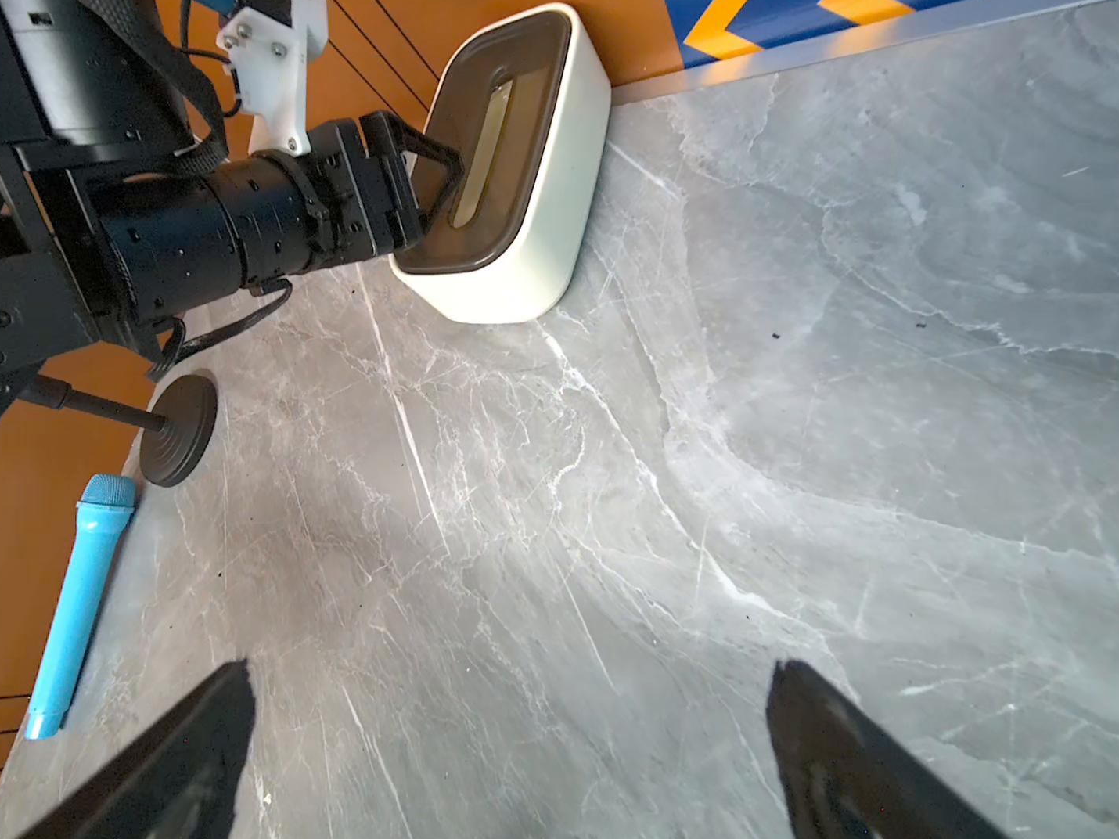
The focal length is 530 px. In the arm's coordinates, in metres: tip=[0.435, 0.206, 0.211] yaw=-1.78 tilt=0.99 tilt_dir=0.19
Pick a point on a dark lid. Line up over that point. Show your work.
Dark lid: at (498, 94)
Where the gripper would land: (725, 664)
Offset right in the picture ≈ -0.088 m
Offset up in the picture ≈ 0.334 m
Picture right, in the arm's axes = (cos(yaw), sin(yaw)) = (cos(-1.78), sin(-1.78)) = (-0.208, -0.978)
Picture up, in the arm's axes = (-sin(yaw), cos(yaw)) = (0.978, -0.208)
Move = offset right · picture right + offset up · picture up = -0.088 · (-0.208, -0.978) + 0.334 · (0.978, -0.208) = (0.345, 0.017) m
Target = tip + move = (0.435, 0.206) + (0.345, 0.017) = (0.780, 0.223) m
Length of the move = √(0.345² + 0.017²) = 0.345 m
Lined up before the move (within 0.02 m)? 0.345 ≥ 0.02, so no
